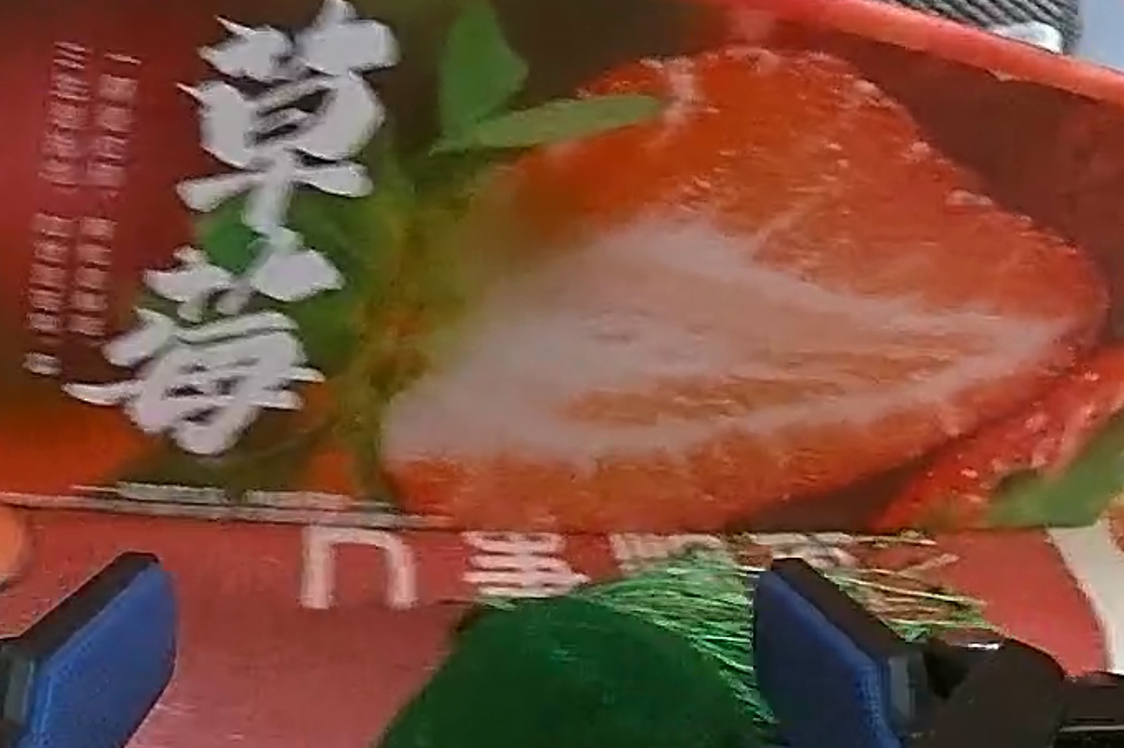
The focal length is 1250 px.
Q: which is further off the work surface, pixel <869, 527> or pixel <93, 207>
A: Pixel <93, 207> is higher.
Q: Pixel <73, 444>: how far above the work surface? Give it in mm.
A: Its height is 20 millimetres.
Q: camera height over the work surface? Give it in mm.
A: It's 181 millimetres up.
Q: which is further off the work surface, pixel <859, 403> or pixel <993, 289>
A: It's pixel <993, 289>.
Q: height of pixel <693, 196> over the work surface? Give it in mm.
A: Its height is 87 millimetres.
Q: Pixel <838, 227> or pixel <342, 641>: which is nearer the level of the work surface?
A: It's pixel <342, 641>.
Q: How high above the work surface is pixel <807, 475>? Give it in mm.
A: It's 22 millimetres up.
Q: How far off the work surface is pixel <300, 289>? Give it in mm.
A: Its height is 60 millimetres.
